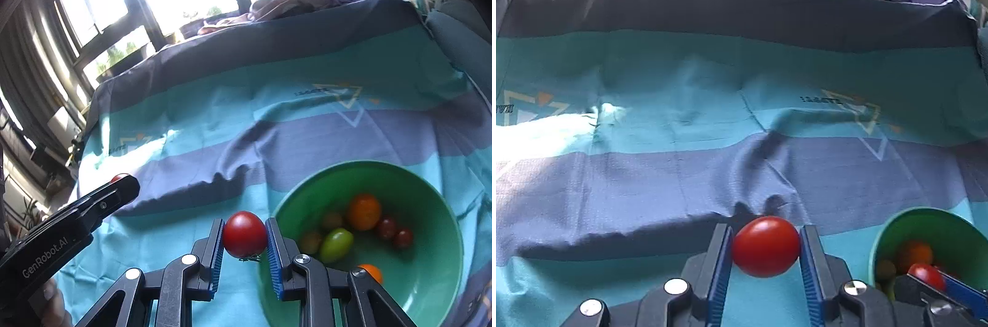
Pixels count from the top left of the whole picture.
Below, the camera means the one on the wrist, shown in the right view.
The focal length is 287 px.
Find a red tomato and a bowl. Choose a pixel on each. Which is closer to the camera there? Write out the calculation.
Red tomato: pixel (766, 247), depth ~ 10.8 cm
Bowl: pixel (973, 252), depth ~ 26.2 cm
Compare the depths: 10.8 < 26.2
Closer: red tomato
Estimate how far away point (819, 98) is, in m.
0.524
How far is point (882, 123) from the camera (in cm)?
52.6
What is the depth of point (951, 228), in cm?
27.5
